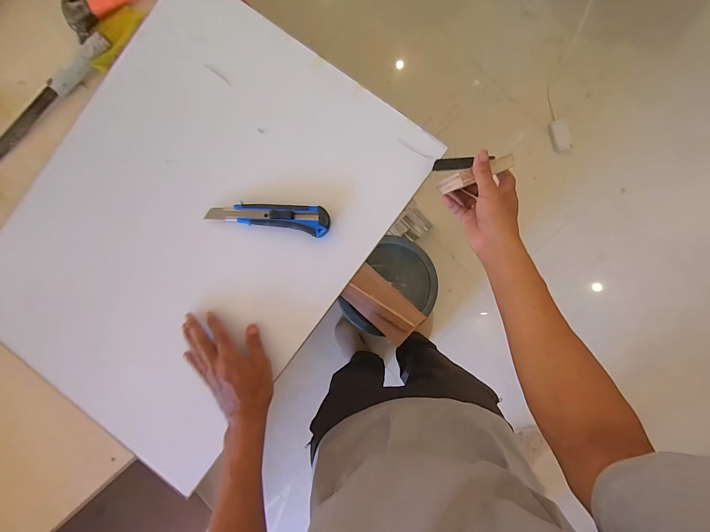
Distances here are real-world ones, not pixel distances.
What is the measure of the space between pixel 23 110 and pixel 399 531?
75.1 centimetres

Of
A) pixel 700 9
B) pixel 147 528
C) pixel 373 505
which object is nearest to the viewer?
pixel 373 505

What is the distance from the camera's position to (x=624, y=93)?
1.119 meters

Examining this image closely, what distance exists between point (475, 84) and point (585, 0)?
0.410 metres

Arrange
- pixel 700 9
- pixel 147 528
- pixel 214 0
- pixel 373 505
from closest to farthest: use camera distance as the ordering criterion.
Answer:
1. pixel 373 505
2. pixel 214 0
3. pixel 147 528
4. pixel 700 9

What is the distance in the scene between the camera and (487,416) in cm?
50.9

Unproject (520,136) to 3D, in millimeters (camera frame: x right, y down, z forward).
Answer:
(641, -501, 1217)

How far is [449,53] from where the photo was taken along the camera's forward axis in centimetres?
124.5

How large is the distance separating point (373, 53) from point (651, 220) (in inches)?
55.99

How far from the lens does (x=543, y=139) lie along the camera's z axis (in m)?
1.190

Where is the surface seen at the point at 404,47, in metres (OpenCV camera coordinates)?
(0.213, -0.946, 1.357)

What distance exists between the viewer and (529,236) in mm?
1368

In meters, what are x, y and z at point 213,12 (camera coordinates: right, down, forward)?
(-0.204, -0.366, 0.453)

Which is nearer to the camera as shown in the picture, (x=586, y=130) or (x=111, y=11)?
(x=111, y=11)

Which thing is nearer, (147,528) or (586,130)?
(147,528)

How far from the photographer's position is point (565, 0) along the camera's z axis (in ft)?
3.558

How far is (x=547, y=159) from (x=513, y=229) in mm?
1062

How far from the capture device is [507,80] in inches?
46.32

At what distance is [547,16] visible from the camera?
3.628 feet

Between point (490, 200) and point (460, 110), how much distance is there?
111.3 centimetres

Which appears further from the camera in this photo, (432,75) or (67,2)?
(432,75)

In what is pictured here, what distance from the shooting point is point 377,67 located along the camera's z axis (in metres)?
1.457

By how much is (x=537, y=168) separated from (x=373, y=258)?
815mm
